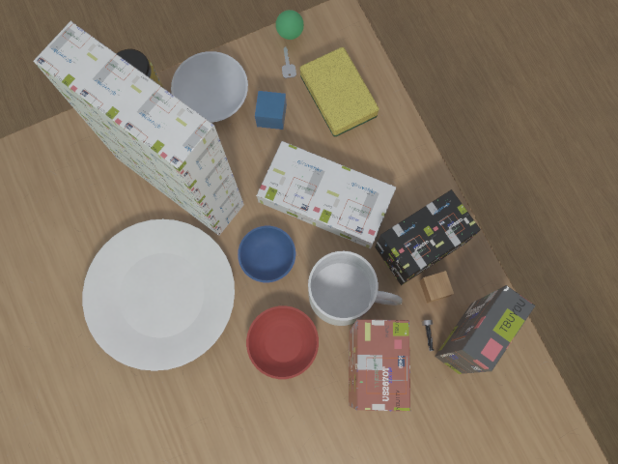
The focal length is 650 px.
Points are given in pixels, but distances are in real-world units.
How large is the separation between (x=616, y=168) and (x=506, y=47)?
0.44 meters

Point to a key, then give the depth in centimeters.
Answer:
(288, 67), 98.8 centimeters

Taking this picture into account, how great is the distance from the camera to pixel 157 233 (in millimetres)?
917

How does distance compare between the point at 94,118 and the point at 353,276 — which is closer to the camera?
the point at 94,118

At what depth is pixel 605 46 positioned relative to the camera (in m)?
1.81

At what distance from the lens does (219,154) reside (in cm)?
72.0

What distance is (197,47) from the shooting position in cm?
181.3

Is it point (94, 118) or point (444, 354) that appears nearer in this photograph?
point (94, 118)

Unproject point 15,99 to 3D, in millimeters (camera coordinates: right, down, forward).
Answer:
(-801, -363, 1780)

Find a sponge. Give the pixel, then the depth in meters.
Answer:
[339, 92], 0.951 meters

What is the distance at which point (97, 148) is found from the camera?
3.159ft

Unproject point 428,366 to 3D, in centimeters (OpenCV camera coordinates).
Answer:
(16.3, 18.4, 88.8)

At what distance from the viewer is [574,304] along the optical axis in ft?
5.39

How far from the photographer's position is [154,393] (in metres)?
0.88

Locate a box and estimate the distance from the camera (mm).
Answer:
[485, 332], 730 mm

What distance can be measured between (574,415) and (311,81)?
0.59 meters

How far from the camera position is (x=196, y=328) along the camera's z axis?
2.932 ft

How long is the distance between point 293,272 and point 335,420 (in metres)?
0.21

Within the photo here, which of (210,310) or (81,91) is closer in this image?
(81,91)

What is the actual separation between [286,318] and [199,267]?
5.62 inches
